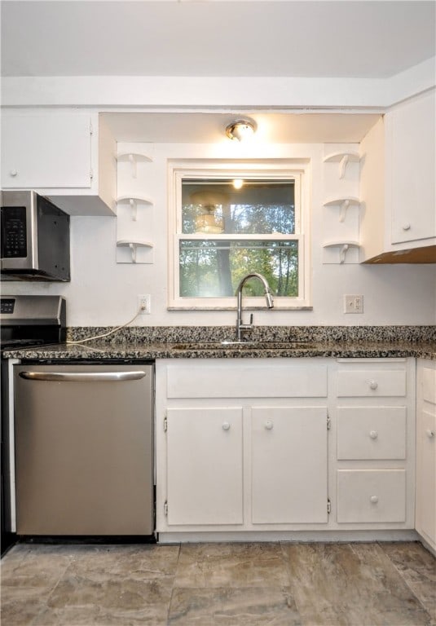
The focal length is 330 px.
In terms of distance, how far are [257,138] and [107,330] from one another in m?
1.45

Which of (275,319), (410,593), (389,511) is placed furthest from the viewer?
(275,319)

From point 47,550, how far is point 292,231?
2.13 m

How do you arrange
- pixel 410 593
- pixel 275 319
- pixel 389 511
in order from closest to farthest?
1. pixel 410 593
2. pixel 389 511
3. pixel 275 319

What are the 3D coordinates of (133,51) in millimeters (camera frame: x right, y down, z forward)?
(-378, -1164, 1482)

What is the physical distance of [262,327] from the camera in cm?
205

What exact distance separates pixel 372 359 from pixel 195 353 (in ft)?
2.66

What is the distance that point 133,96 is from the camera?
5.40 ft

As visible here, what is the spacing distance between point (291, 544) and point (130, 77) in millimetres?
2364

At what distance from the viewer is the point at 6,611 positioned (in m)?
1.21

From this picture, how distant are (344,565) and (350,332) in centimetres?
118

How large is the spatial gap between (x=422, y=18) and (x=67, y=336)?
2304mm

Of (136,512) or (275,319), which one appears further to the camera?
(275,319)

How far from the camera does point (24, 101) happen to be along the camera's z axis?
1639 millimetres

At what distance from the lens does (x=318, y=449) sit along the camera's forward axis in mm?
1518

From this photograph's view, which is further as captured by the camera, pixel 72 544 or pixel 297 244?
pixel 297 244

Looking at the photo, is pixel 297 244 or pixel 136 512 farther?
pixel 297 244

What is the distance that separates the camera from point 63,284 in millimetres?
2039

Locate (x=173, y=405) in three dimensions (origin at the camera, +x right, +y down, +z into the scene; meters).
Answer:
(-0.20, 0.42, 1.52)

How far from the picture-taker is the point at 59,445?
1489 mm

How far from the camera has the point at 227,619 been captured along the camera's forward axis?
117 centimetres

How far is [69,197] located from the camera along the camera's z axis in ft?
5.65

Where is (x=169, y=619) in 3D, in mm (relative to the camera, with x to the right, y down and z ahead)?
(-170, 1082, 1177)
